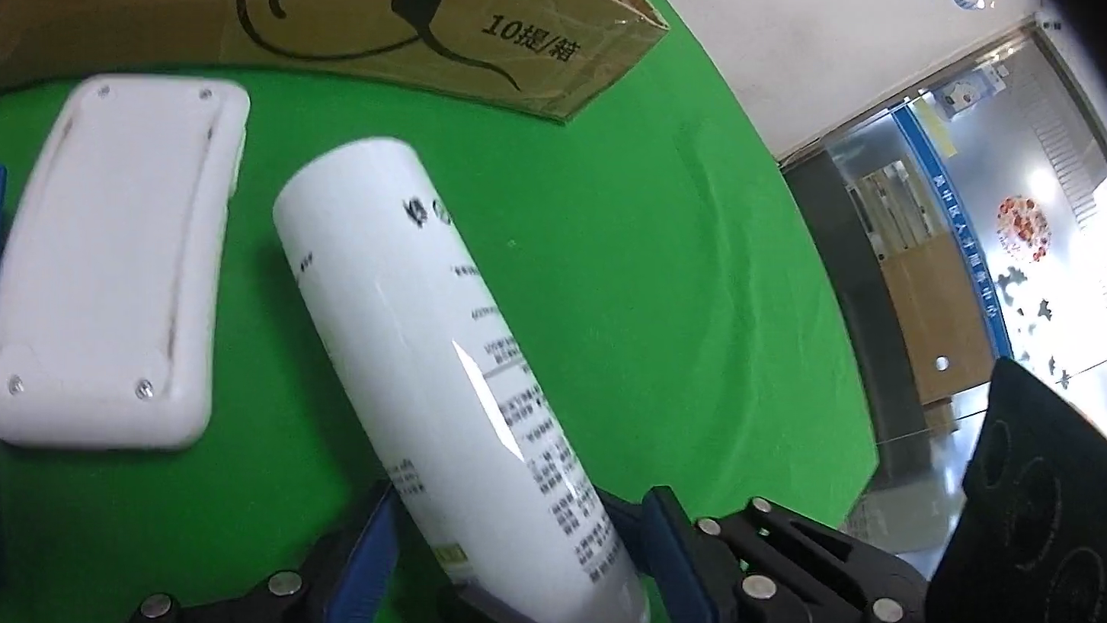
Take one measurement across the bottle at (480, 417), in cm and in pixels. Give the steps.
True span: about 4.0 cm
Edge pixels: (386, 467), (540, 387)
Span in the image = sqrt((540 - 386)^2 + (467 - 387)^2) = 174 px
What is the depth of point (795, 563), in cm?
11.7
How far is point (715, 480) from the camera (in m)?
0.209
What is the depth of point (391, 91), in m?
0.164
